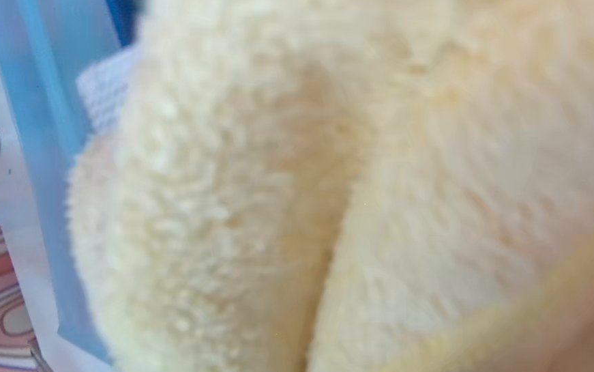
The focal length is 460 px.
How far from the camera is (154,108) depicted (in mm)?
62

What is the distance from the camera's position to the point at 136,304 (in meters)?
0.073

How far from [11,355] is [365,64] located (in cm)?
70.5

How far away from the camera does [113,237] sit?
0.072m

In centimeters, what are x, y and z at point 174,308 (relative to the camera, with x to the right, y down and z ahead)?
(-1.6, 1.6, 7.2)

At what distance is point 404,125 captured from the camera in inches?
2.15

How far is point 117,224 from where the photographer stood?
0.231 ft

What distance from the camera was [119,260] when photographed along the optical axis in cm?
7.2

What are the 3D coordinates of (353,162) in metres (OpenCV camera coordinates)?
(0.008, -0.003, 0.061)

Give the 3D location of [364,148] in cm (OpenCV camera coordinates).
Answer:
(0.9, -0.5, 5.9)

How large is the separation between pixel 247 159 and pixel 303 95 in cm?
1.1

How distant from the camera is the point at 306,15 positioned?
5.1 centimetres

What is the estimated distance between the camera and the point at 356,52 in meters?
0.052

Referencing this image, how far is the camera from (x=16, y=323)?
64.2 cm
